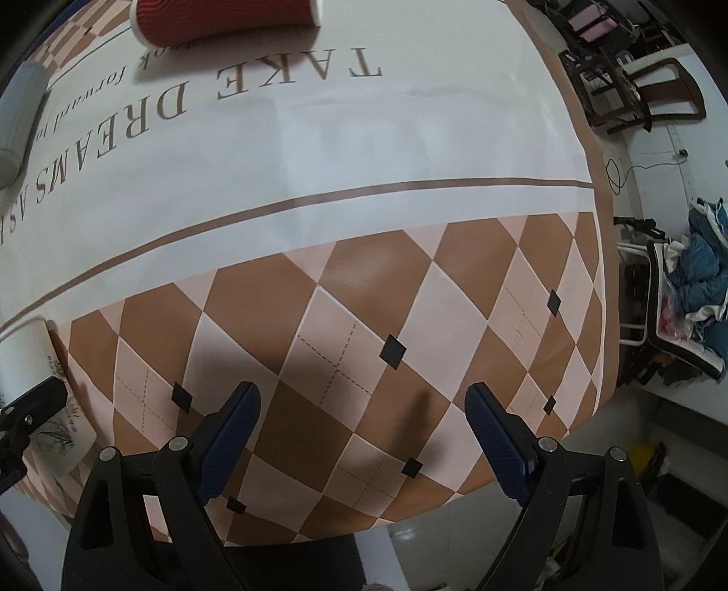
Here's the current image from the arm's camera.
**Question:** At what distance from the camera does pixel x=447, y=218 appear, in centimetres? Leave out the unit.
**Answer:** 14.6

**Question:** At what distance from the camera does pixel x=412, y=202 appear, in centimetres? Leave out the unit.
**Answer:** 14.0

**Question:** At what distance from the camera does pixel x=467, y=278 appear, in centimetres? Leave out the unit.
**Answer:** 15.3

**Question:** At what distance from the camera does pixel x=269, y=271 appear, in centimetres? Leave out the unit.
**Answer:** 12.9

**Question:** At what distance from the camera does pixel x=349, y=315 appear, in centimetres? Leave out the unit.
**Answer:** 14.1

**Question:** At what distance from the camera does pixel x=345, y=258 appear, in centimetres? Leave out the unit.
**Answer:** 13.7

